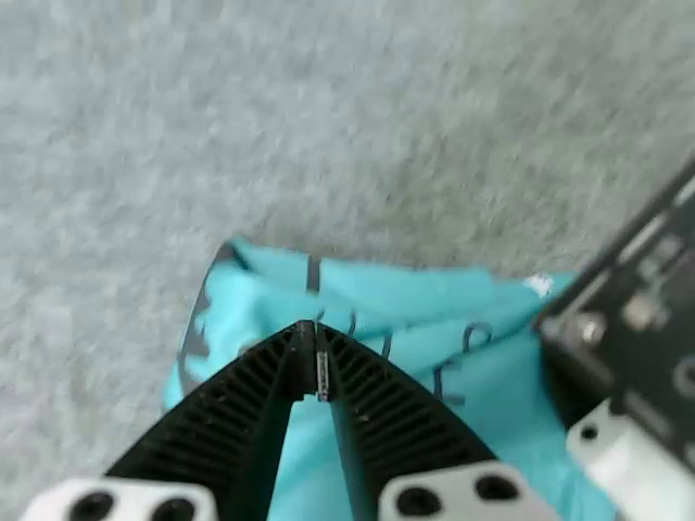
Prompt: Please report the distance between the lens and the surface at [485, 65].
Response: Close to 6.8 in.

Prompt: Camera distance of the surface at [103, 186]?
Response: That's 6.5 in.

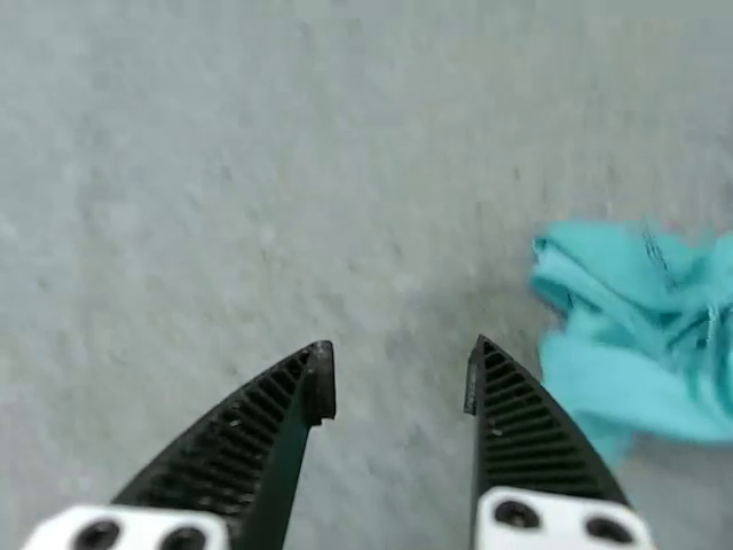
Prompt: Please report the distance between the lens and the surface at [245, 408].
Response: Close to 4.2 in.

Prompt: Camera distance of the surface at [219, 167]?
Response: That's 13.6 in.

